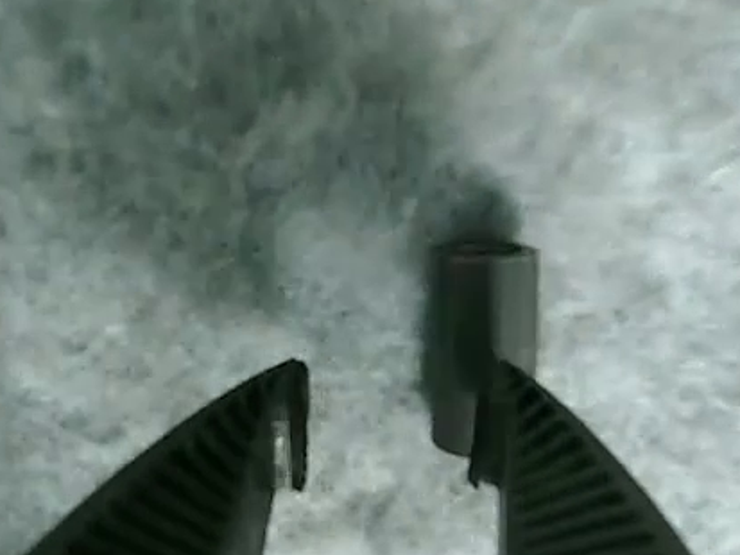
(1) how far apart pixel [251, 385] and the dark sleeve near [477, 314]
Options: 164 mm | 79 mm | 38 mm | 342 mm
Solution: 38 mm
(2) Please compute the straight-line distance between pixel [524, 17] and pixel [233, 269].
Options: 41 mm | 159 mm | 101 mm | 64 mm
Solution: 64 mm
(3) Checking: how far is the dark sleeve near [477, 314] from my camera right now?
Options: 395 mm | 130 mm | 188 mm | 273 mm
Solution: 130 mm
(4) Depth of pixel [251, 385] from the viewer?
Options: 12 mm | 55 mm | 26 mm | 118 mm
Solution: 118 mm
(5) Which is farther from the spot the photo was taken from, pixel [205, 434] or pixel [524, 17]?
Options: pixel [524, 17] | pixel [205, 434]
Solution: pixel [524, 17]
